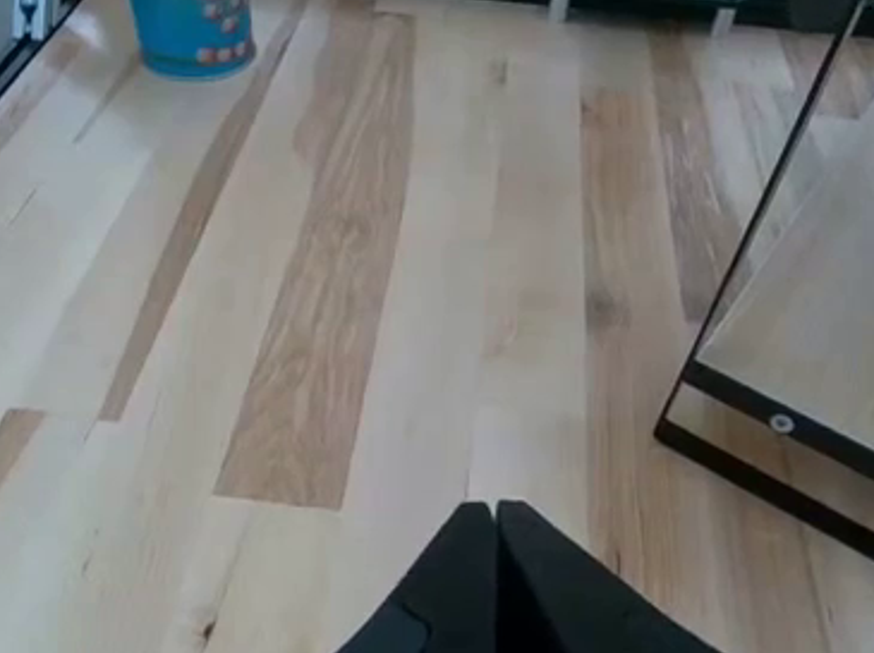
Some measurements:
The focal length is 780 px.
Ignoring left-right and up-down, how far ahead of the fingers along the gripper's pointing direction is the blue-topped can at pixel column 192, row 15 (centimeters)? 38.7 cm
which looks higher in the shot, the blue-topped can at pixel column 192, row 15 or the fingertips the blue-topped can at pixel column 192, row 15
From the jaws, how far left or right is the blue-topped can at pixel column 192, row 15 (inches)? 5.3 in left
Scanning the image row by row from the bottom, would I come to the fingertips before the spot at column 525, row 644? no
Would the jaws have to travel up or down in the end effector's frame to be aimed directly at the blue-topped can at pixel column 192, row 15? up
